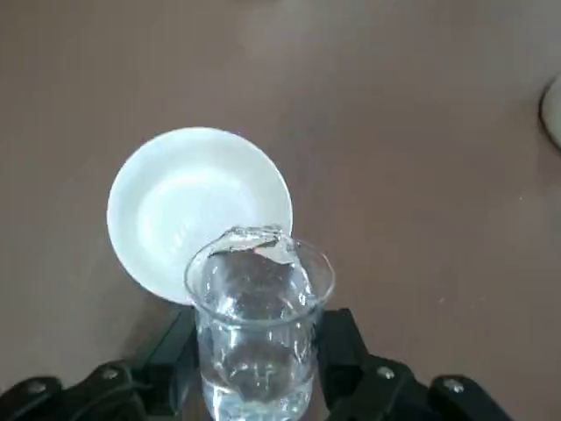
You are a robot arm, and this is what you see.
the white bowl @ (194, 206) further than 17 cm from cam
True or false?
True

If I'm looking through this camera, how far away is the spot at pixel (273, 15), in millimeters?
Close to 333 mm.

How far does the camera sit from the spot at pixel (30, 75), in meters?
I'd estimate 0.253 m.

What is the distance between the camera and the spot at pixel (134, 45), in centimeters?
The camera is 28.3 cm from the spot at pixel (134, 45).

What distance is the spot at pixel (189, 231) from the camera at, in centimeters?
It's roughly 24.3 cm from the lens.

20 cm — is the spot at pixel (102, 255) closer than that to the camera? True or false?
False

